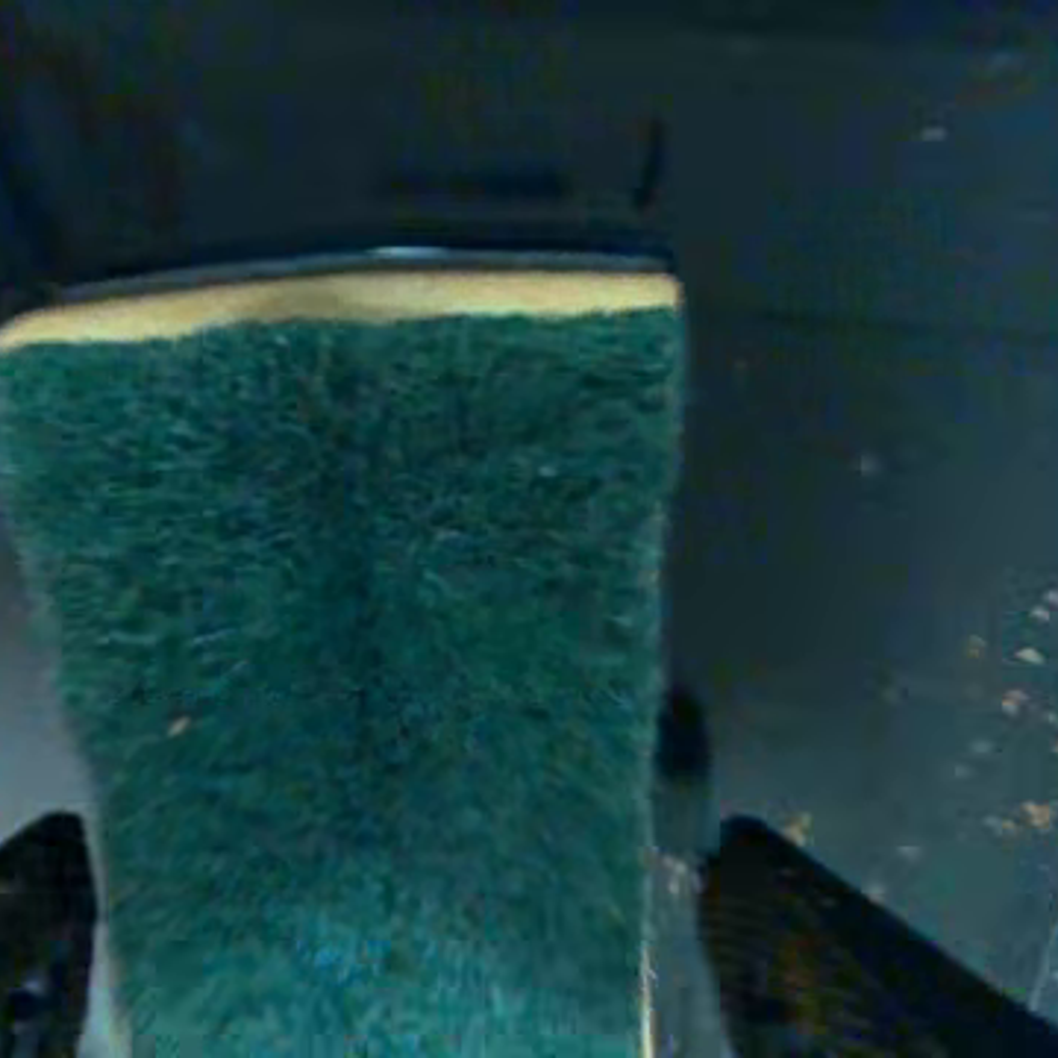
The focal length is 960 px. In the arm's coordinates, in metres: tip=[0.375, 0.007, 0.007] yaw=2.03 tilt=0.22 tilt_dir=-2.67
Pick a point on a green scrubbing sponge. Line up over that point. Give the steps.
Green scrubbing sponge: at (345, 677)
Spot straight below the gripper: (390, 868)
Error right in the image ≈ -0.004 m
Error up in the image ≈ 0.024 m
Image right, in the arm's axes = (cos(yaw), sin(yaw)) = (cos(2.03), sin(2.03)) = (-0.443, 0.896)
Image up, in the arm's axes = (-sin(yaw), cos(yaw)) = (-0.896, -0.443)
Move = error right · image right + error up · image up = -0.004 · (-0.443, 0.896) + 0.024 · (-0.896, -0.443) = (-0.020, -0.014) m
Goal = tip + move = (0.375, 0.007) + (-0.020, -0.014) = (0.355, -0.007) m
Distance to move = √((-0.020)² + (-0.014)²) = 0.024 m
Lined up before moving (within 0.02 m)? 0.024 ≥ 0.02, so no
